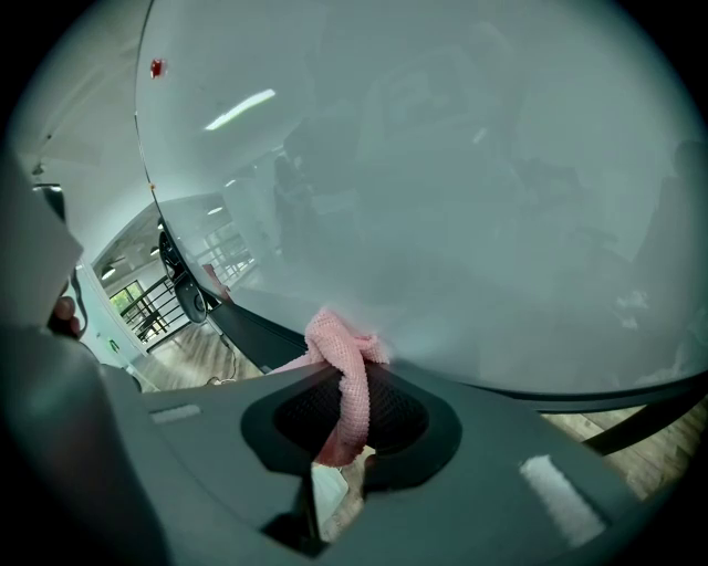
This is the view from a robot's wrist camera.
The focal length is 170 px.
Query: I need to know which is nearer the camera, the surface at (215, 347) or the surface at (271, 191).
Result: surface at (271, 191)
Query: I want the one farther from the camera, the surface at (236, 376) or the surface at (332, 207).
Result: surface at (236, 376)
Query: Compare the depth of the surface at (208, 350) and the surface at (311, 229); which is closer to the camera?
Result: surface at (311, 229)
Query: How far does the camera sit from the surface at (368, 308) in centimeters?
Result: 9.9
